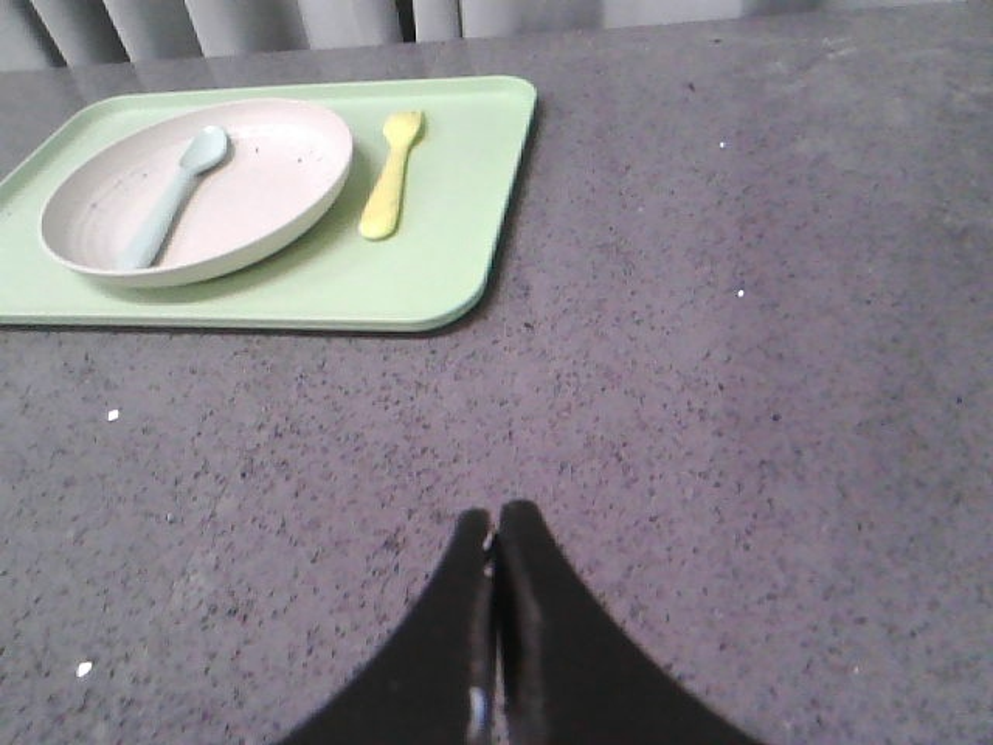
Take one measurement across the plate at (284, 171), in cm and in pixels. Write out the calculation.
Physical span: about 19.1 cm
Edges: (48, 254), (350, 137)
Span in pixels = sqrt((350 - 48)^2 + (254 - 137)^2) = 324 px
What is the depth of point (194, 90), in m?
0.657
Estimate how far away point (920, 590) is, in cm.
26.3
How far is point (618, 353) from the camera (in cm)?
36.4
